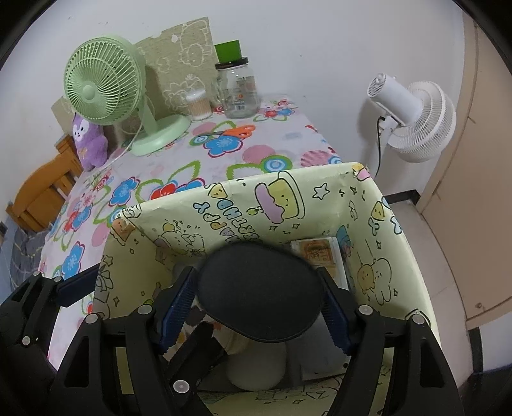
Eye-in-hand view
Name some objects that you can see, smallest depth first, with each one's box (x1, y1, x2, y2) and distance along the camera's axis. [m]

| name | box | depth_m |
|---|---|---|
| white round container | [226, 341, 286, 391] | 0.120 |
| yellow cartoon storage box | [93, 163, 439, 416] | 0.154 |
| clear glass jar | [213, 57, 260, 118] | 0.346 |
| orange scissors | [222, 125, 255, 140] | 0.366 |
| cotton swab container | [186, 89, 212, 120] | 0.415 |

